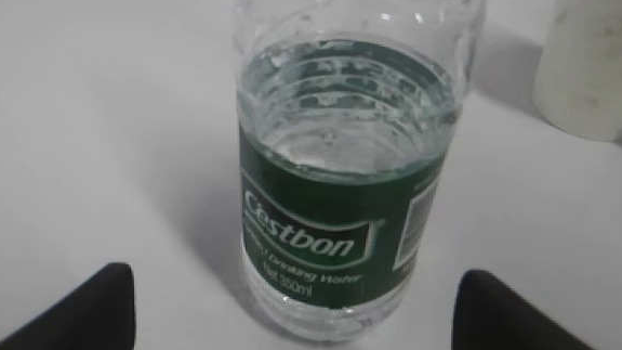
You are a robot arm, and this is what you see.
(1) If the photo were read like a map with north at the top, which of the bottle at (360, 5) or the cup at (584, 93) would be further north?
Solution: the bottle
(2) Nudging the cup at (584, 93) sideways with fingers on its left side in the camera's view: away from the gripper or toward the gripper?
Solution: away from the gripper
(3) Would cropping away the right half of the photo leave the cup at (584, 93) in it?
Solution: no
